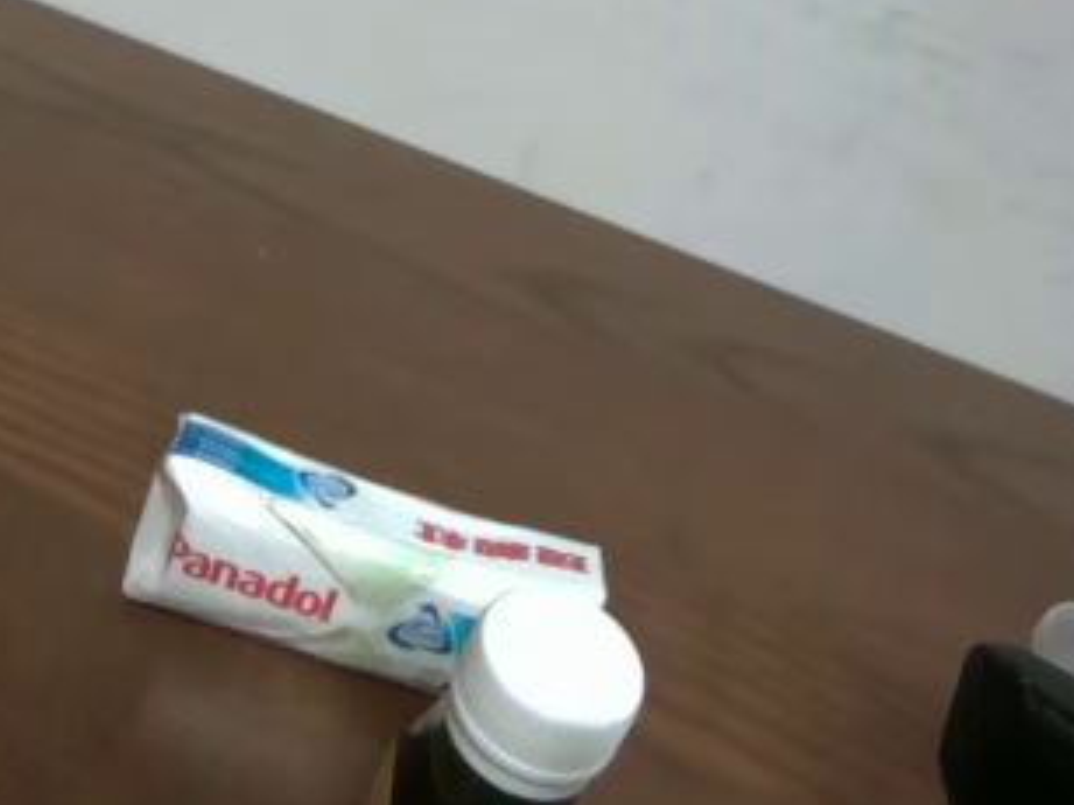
the white cap near <547, 691>, width about 2.8 centimeters
What's the distance from my viewpoint to the white cap near <547, 691>? about 18.3 centimeters
